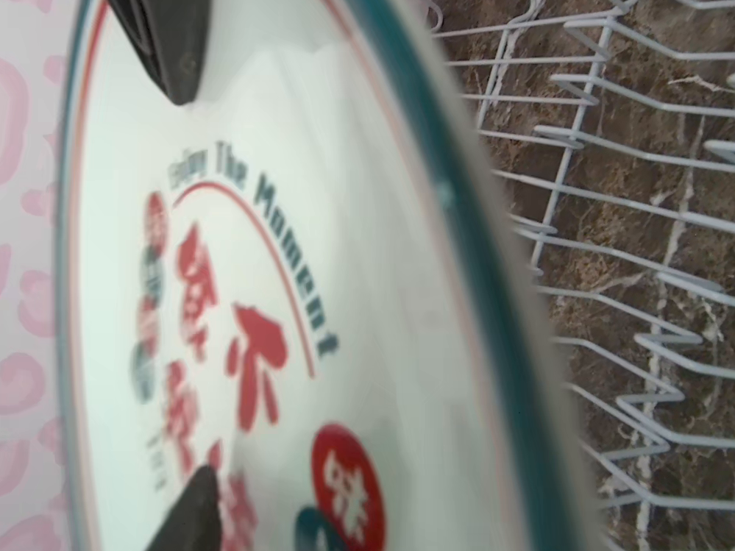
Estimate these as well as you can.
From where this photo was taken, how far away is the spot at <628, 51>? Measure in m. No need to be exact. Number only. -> 0.32
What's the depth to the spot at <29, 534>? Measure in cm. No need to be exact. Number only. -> 49
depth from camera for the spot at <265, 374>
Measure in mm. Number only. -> 89
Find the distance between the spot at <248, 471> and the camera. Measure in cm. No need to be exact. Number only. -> 10
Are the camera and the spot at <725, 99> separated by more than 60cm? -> No.
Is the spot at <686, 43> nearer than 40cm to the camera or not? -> Yes.
